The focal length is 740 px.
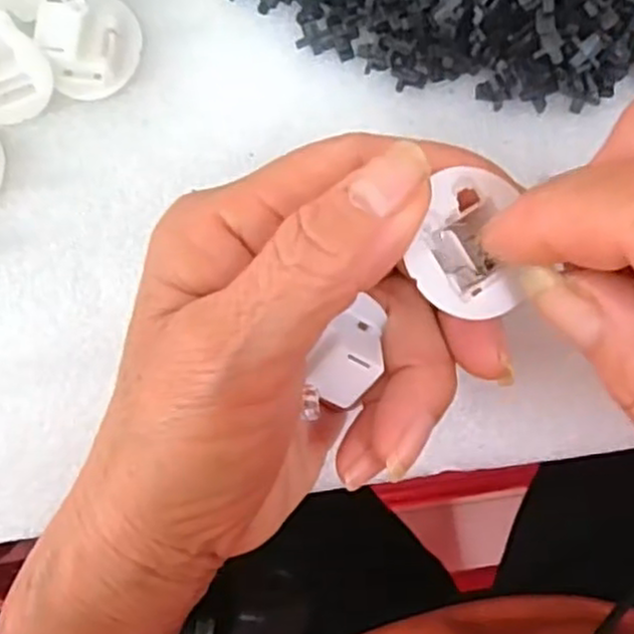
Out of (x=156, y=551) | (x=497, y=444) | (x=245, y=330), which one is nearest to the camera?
(x=245, y=330)

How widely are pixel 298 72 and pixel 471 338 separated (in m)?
0.10

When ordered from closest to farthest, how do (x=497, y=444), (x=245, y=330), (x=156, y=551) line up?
(x=245, y=330) < (x=156, y=551) < (x=497, y=444)

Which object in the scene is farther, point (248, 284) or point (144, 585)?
point (144, 585)

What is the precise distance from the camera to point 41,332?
0.23 metres

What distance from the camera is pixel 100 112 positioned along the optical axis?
235 millimetres

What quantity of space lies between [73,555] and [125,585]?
0.046 ft

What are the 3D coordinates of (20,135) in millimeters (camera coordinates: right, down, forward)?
(-95, -58, 237)

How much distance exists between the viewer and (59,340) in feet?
0.75

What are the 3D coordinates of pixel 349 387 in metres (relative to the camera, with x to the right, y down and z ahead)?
(0.008, 0.017, 0.175)

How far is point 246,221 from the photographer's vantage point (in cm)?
16.5

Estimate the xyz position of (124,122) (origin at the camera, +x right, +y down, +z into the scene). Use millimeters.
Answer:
(-61, -61, 232)

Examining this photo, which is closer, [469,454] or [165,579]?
[165,579]

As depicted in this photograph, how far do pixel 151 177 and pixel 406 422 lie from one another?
0.377ft

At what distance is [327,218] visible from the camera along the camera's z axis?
150mm

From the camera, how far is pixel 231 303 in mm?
150

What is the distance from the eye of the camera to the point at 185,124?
23.0 centimetres

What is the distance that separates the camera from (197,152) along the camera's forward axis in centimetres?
22.8

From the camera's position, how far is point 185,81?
0.759 feet

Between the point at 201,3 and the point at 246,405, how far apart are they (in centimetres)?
14.3

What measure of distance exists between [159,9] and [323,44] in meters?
0.05

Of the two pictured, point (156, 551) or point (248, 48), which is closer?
point (156, 551)

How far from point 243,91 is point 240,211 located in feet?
0.26
